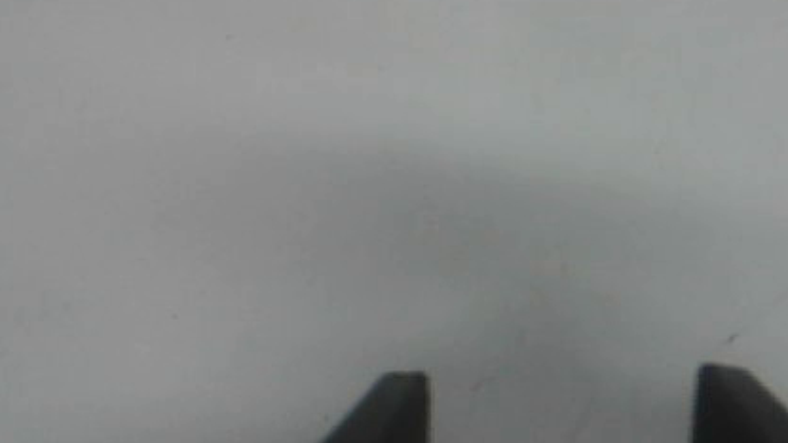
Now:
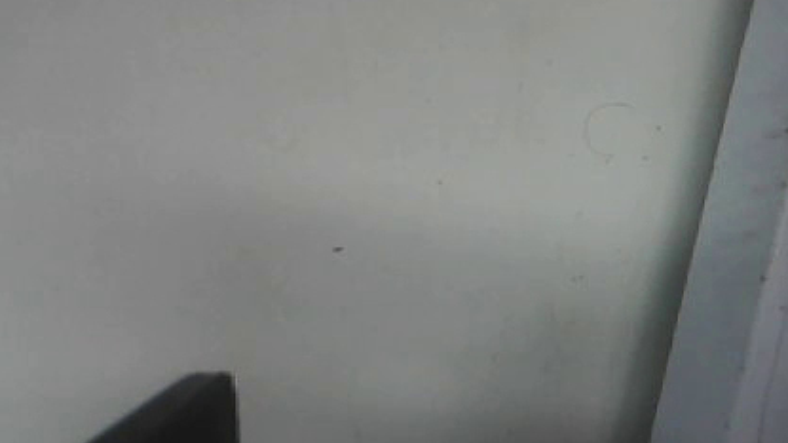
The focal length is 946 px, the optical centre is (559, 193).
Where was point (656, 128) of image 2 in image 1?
out of view
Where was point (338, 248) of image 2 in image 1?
out of view
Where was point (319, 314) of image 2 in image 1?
out of view
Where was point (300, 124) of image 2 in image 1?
out of view
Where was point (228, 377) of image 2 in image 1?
on the gripper
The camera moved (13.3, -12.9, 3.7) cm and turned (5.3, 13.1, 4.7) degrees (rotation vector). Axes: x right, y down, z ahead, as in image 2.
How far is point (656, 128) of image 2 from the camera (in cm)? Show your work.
In image 1: out of view, so can't triangulate
Depth by eye ≈ 23.8 cm
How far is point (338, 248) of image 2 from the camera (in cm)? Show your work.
In image 1: out of view, so can't triangulate
Depth by eye ≈ 21.0 cm
